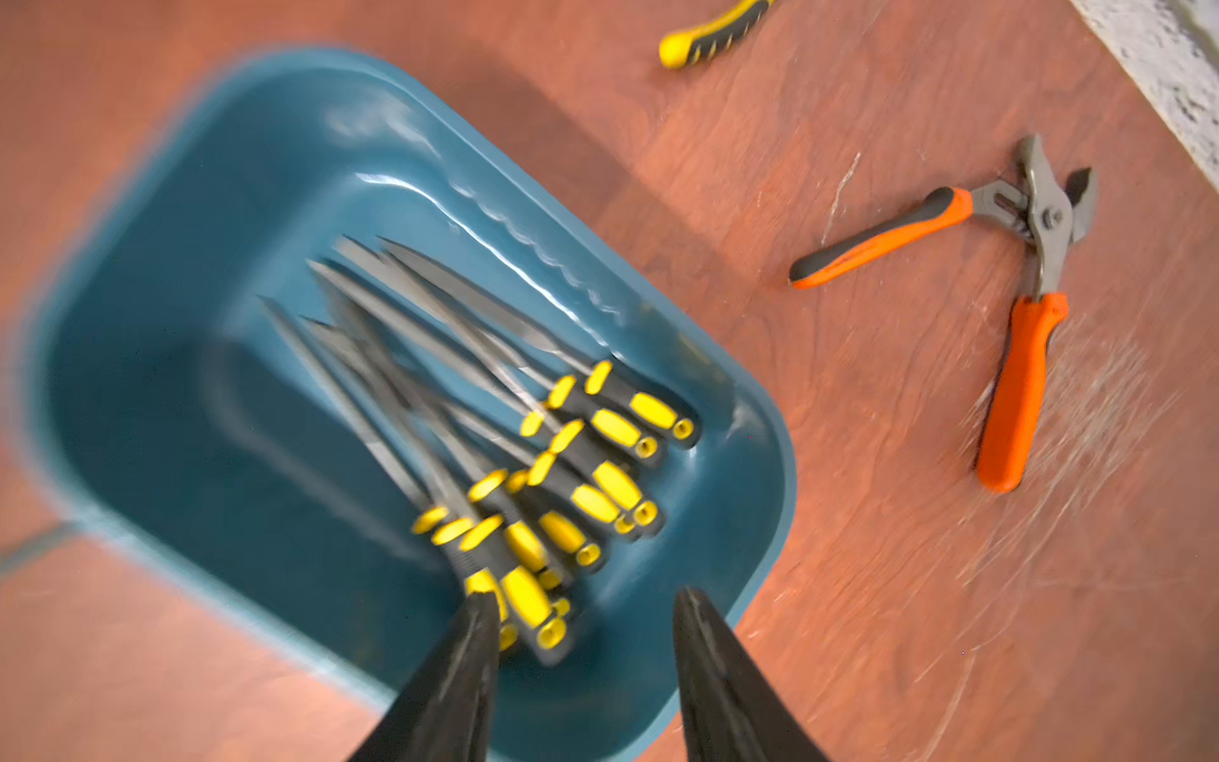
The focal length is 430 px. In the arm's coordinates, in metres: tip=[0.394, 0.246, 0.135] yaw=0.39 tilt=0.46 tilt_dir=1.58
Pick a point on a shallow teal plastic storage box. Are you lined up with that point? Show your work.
Shallow teal plastic storage box: pixel (192, 448)
Where the gripper would land: (554, 482)
Gap right in the image ≈ -0.143 m
Gap up in the image ≈ 0.020 m
Image right, in the arm's axes = (cos(yaw), sin(yaw)) = (cos(0.39), sin(0.39)) = (0.925, 0.380)
Image up, in the arm's axes = (-sin(yaw), cos(yaw)) = (-0.380, 0.925)
Move = gap right × image right + gap up × image up = -0.143 × (0.925, 0.380) + 0.020 × (-0.380, 0.925) = (-0.140, -0.036) m
New position = tip + move = (0.394, 0.246) + (-0.140, -0.036) = (0.254, 0.210) m
Distance to move = √((-0.140)² + (-0.036)²) = 0.145 m
Lined up (within 0.02 m)? 0.145 ≥ 0.02, so no
